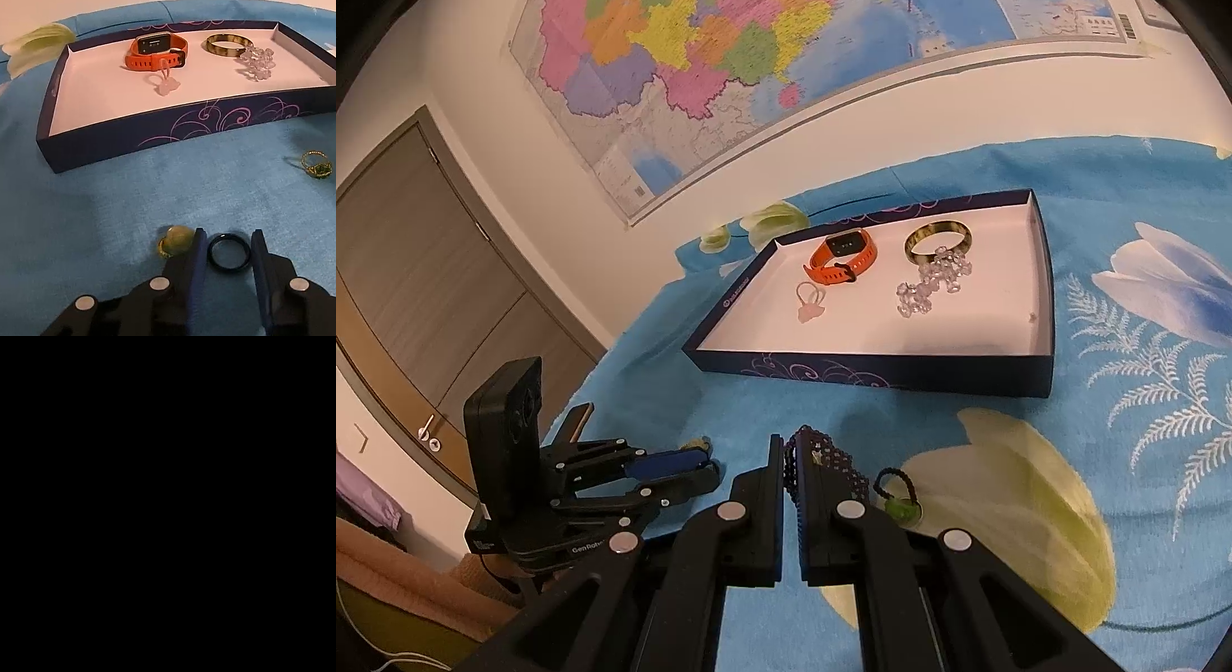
what depth is the surface at x=127, y=198 at -> It's about 15.0 centimetres away.
Is the gap between the camera and the surface at x=64, y=222 smaller than 11 centimetres? -> No.
depth of the surface at x=54, y=275 -> 11.9 centimetres or so.
